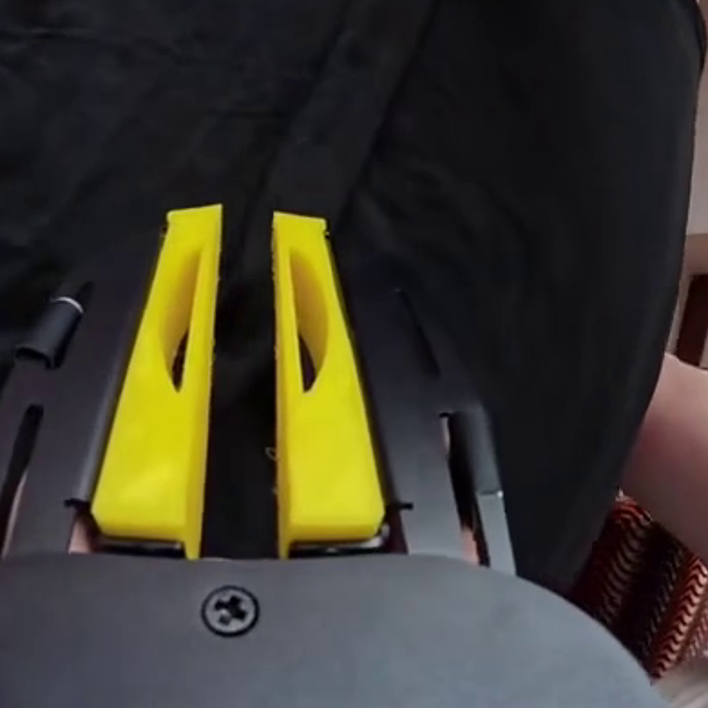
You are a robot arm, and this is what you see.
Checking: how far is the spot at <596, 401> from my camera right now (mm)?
362mm
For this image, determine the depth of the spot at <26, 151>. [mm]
178mm
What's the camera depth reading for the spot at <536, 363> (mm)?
325mm
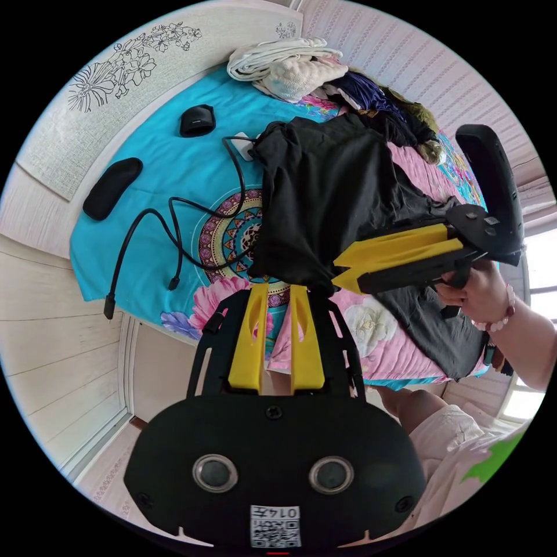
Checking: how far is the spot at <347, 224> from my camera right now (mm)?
288mm
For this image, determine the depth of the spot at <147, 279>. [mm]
245mm
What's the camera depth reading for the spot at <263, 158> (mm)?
262mm
